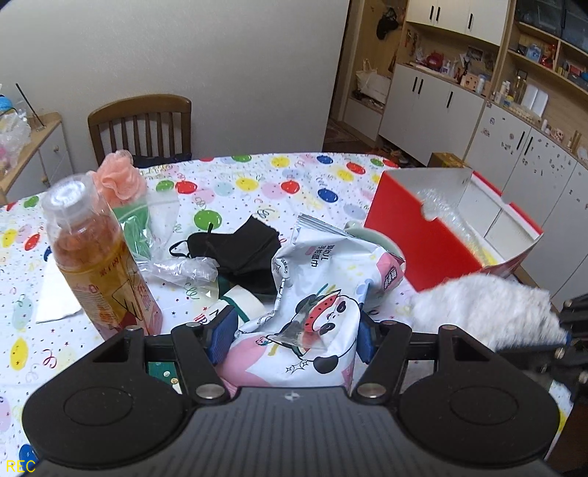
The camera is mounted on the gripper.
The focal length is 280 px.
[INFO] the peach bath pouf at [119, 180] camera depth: 0.36 m
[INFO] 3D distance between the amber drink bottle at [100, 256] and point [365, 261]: 0.18 m
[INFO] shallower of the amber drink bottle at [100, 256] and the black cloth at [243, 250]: the amber drink bottle
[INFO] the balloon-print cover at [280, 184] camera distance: 0.51 m
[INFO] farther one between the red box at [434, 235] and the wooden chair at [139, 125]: the wooden chair
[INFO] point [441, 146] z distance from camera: 1.91 m
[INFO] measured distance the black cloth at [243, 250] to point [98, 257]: 0.17 m
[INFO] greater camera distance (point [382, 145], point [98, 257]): point [382, 145]
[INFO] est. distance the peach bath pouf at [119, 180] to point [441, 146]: 2.27 m
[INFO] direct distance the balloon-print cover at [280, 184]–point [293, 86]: 0.89 m
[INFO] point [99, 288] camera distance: 0.17 m
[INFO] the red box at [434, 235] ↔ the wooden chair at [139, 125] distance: 1.13 m
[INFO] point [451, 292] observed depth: 0.17 m
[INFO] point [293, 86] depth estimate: 1.14 m
